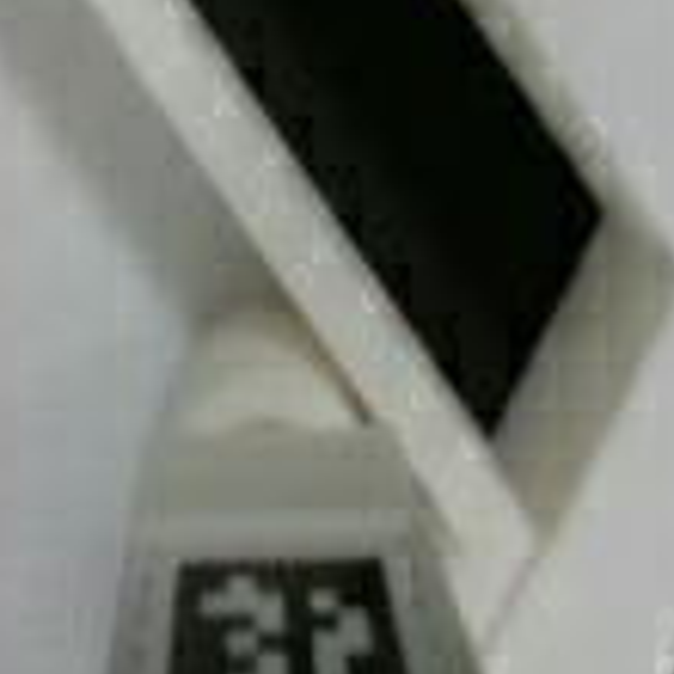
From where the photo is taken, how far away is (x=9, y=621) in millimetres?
151

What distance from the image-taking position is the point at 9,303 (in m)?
0.145

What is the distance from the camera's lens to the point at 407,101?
14.9cm

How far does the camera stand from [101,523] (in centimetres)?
15.0

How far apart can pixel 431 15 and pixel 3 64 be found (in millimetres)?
64

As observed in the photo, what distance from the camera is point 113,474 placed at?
15.0 centimetres

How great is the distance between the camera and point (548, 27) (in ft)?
0.397

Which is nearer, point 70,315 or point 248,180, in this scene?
point 248,180

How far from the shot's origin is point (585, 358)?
141 millimetres

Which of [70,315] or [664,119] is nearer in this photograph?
[664,119]

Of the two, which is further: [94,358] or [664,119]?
[94,358]

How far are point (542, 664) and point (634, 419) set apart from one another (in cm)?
2.1

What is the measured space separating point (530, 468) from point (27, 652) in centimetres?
8.0

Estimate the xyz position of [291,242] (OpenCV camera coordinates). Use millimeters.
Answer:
(-6, -7, 122)

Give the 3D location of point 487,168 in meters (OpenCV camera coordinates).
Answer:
(0.023, -0.014, 0.152)

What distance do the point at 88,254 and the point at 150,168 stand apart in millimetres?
12

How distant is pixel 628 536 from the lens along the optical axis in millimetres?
130

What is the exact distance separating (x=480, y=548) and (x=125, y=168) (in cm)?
6.1

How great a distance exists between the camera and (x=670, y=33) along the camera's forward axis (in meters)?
0.122

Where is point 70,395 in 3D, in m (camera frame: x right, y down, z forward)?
(-0.042, 0.005, 0.148)

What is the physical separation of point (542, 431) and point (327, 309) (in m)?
0.037
